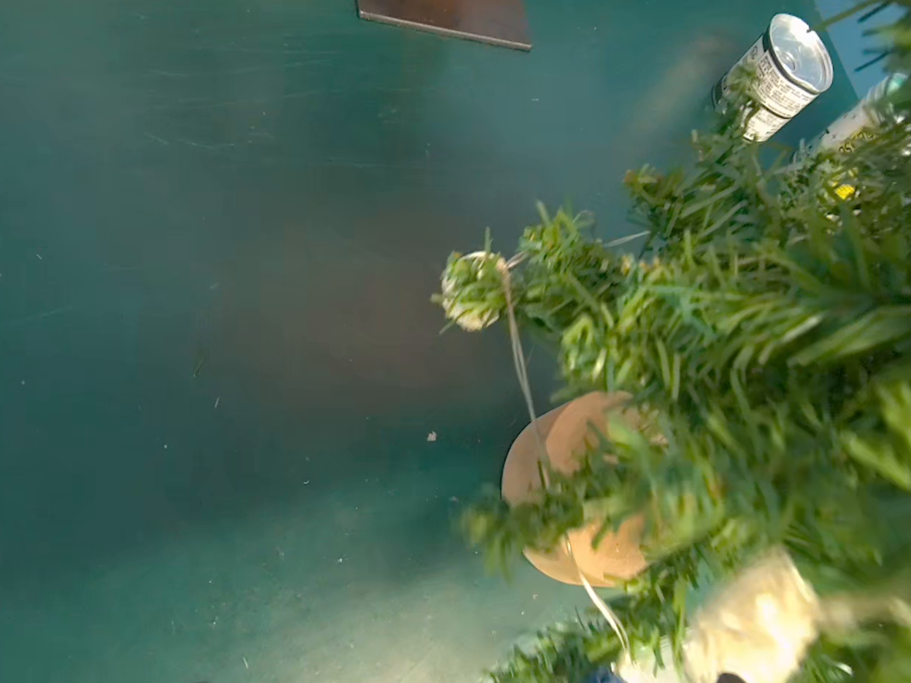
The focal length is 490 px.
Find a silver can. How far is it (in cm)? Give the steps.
Position in the image: (788, 65)
Endpoints: (748, 50), (803, 108)
Size in the image = sqrt((803 - 748)**2 + (108 - 50)**2) = 80 px
Physical size ~ 6.8 cm
Distance from the camera = focal length * physical size / size in the image = 490 * 6.8 / 80 = 41.6 cm
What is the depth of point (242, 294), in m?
0.276
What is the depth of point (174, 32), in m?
0.297
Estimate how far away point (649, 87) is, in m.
0.436
